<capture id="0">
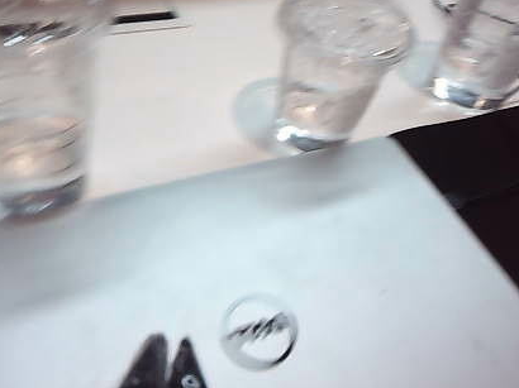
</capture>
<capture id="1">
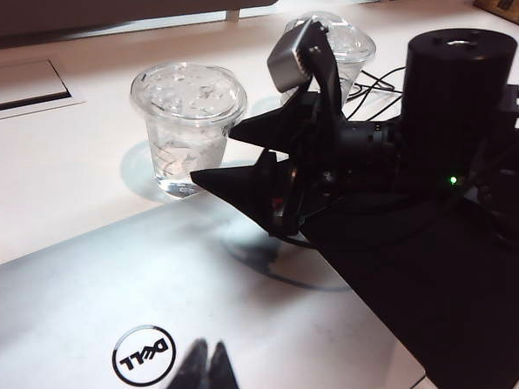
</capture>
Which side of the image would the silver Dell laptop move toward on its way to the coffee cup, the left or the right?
Right.
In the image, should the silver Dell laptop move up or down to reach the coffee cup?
Up.
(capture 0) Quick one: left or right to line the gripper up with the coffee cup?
Right.
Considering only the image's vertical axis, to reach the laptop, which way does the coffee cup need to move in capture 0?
Down.
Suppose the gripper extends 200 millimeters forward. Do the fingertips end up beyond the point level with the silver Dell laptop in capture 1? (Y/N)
Y.
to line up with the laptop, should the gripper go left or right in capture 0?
Right.
